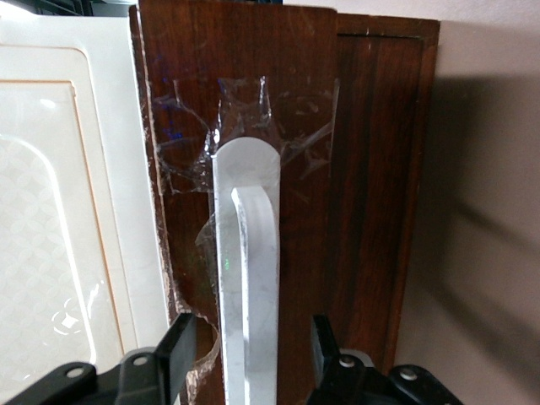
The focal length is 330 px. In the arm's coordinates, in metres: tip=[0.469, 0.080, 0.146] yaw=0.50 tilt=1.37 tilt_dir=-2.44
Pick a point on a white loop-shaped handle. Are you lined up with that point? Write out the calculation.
White loop-shaped handle: pixel (246, 278)
Spot straight below the gripper: (248, 312)
Offset right in the image ≈ 0.021 m
Offset up in the image ≈ 0.033 m
Image right, in the arm's axes = (cos(yaw), sin(yaw)) = (cos(0.50), sin(0.50)) = (0.878, 0.479)
Image up, in the arm's axes = (-sin(yaw), cos(yaw)) = (-0.479, 0.878)
Move = offset right × image right + offset up × image up = 0.021 × (0.878, 0.479) + 0.033 × (-0.479, 0.878) = (0.003, 0.039) m
Goal = tip + move = (0.469, 0.080) + (0.003, 0.039) = (0.472, 0.119) m
Distance to move = √(0.003² + 0.039²) = 0.039 m
Lined up (within 0.02 m)? 0.039 ≥ 0.02, so no
